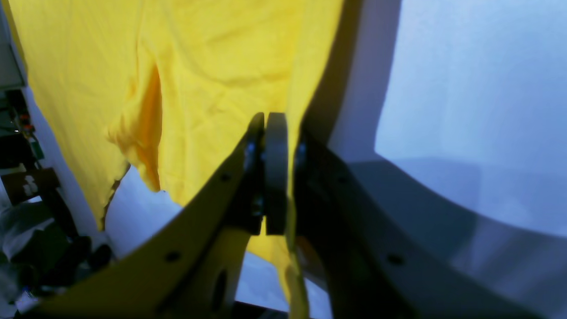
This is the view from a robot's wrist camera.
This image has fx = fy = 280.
In camera coordinates, the point at (x=363, y=117) has a depth of 10.4 cm.
The point at (x=357, y=127) has a depth from the camera of 10.4 cm.
The point at (x=423, y=20) sits 8.6 cm from the camera.
In this image, the depth of the point at (x=440, y=245) is roughly 10.5 cm.
The scene depth at the point at (x=428, y=124) is 9.4 cm.
The direct distance between the point at (x=363, y=117) and the point at (x=357, y=127) works out to 0.4 cm.
The distance from the point at (x=476, y=197) to the point at (x=454, y=233) is 1.6 cm.
